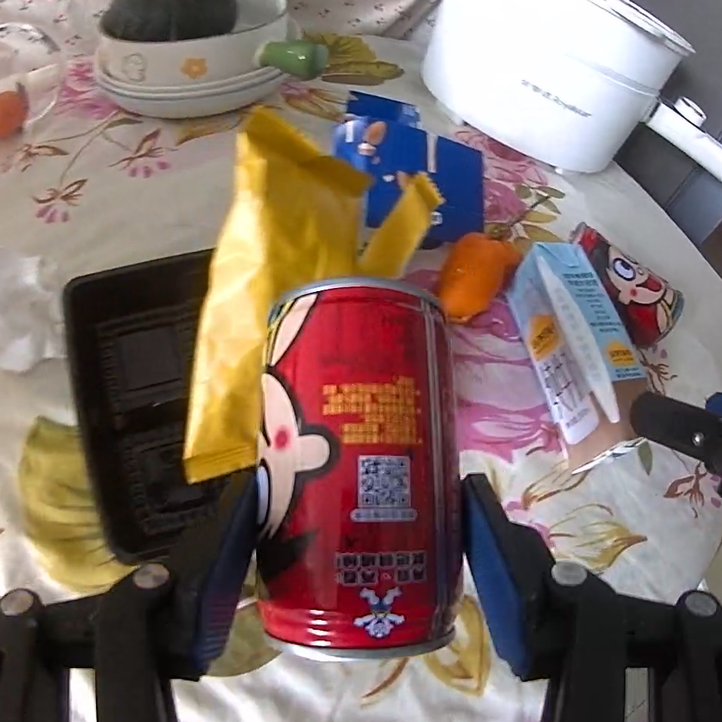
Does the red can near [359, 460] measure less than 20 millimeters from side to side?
Nope
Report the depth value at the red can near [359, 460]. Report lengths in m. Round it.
I'd say 0.10 meters.
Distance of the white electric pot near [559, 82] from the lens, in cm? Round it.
About 29 centimeters from the camera.
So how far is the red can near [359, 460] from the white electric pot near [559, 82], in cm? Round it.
Roughly 35 centimeters.
